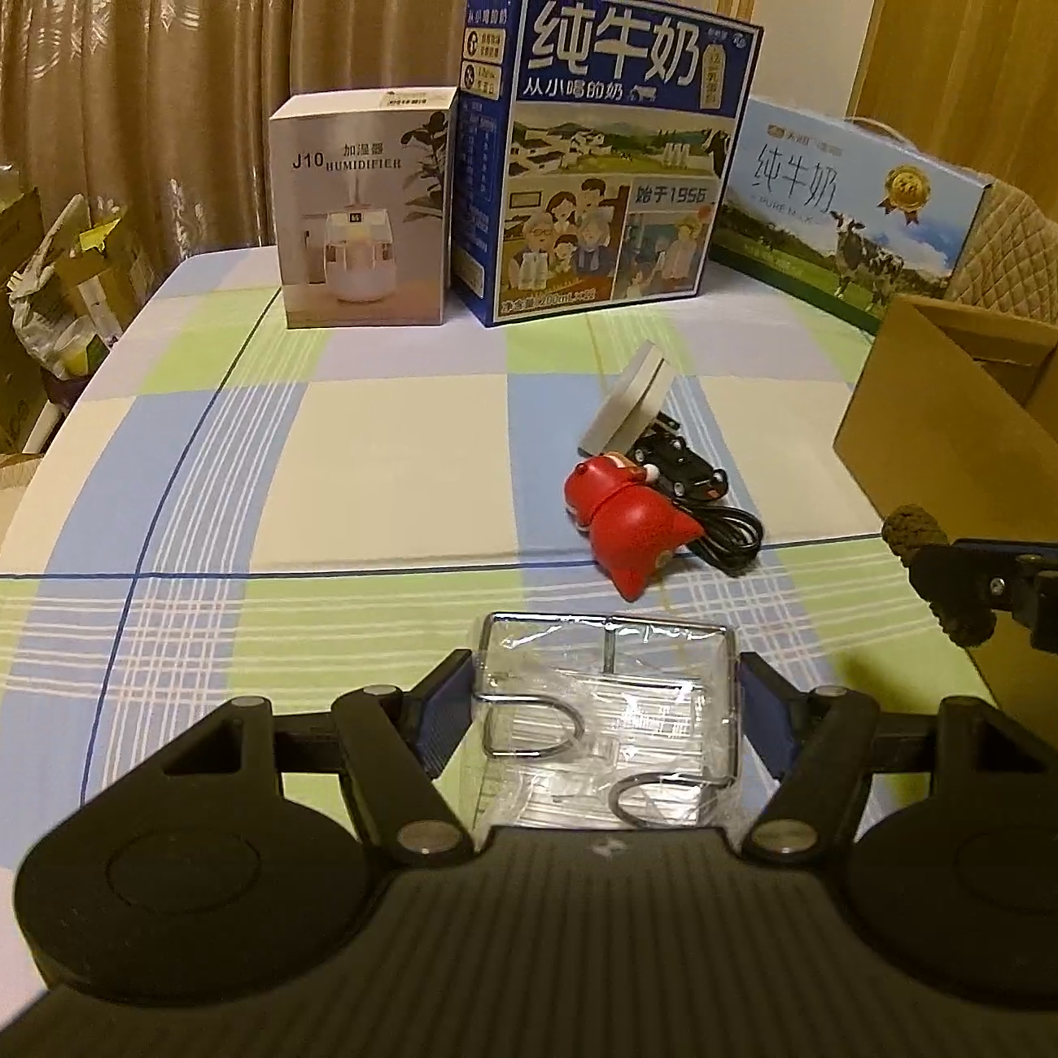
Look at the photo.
Operator: If both were moved onto an empty tray, which would take up less of its surface, the humidifier box @ (x=364, y=159) or the red cat figurine @ (x=635, y=526)?
A: the red cat figurine
B: the humidifier box
Robot: A
Operator: To centre the humidifier box @ (x=364, y=159) in the photo, should the camera be panned left or right?
A: left
B: right
Robot: A
